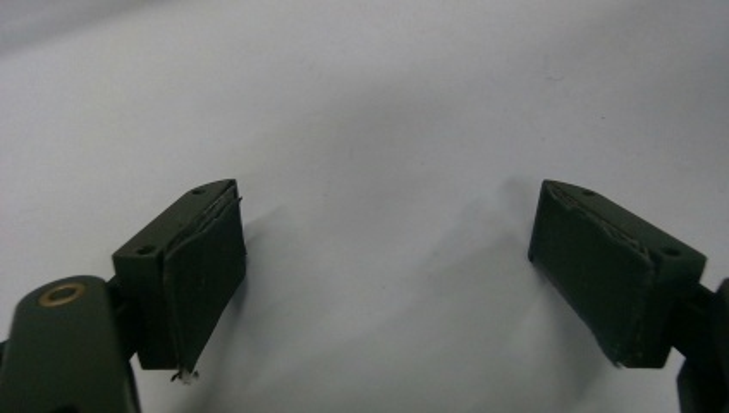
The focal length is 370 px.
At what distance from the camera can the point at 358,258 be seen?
104mm

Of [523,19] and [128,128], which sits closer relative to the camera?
[128,128]

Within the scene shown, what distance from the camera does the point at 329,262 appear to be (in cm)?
10.4

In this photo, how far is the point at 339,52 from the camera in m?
0.139

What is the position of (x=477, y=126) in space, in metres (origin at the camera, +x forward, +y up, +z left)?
(0.125, 0.027, -0.038)

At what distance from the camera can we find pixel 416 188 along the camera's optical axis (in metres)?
0.114

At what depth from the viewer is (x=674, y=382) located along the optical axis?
0.084 m

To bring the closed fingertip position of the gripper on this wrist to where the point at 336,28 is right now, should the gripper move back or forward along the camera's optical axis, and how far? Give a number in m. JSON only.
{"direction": "forward", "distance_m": 0.033}

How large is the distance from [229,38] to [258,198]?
0.071 metres

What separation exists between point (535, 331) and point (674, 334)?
3.5 centimetres

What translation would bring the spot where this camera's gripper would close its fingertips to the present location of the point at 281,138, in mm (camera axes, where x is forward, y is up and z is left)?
(10, 24, 37)

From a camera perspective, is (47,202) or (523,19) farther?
(523,19)

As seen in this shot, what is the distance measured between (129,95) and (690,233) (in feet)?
0.605

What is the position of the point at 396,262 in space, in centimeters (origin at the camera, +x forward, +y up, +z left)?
(10.4, -1.5, -0.9)

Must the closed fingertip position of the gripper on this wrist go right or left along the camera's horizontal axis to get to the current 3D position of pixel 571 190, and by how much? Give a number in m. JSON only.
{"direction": "right", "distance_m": 0.038}

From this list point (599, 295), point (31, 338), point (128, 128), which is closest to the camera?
point (31, 338)

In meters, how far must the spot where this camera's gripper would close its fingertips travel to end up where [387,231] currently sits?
0.007

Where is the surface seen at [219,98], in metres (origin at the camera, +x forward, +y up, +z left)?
(0.128, 0.037, 0.050)

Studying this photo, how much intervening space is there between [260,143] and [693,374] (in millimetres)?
117

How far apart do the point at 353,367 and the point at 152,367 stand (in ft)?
0.149

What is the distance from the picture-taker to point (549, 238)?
3.44 inches

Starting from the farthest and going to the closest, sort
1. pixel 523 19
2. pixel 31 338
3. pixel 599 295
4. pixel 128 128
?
pixel 523 19 > pixel 128 128 > pixel 599 295 > pixel 31 338

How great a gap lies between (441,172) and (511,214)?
0.96 inches

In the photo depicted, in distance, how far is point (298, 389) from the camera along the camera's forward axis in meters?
0.090

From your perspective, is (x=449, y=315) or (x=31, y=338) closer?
(x=31, y=338)

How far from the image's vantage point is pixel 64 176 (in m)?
0.114

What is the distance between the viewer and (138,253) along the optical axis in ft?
0.199
